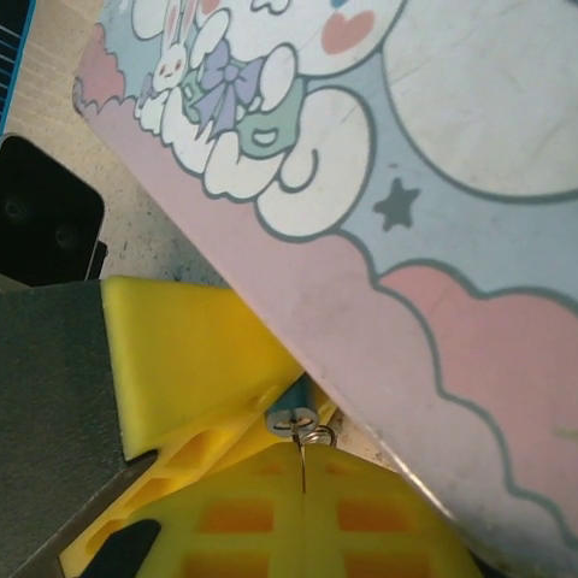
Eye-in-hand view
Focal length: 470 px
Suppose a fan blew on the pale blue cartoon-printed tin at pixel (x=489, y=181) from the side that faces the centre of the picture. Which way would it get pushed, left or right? Right
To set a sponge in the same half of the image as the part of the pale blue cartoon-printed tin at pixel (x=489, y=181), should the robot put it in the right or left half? Right
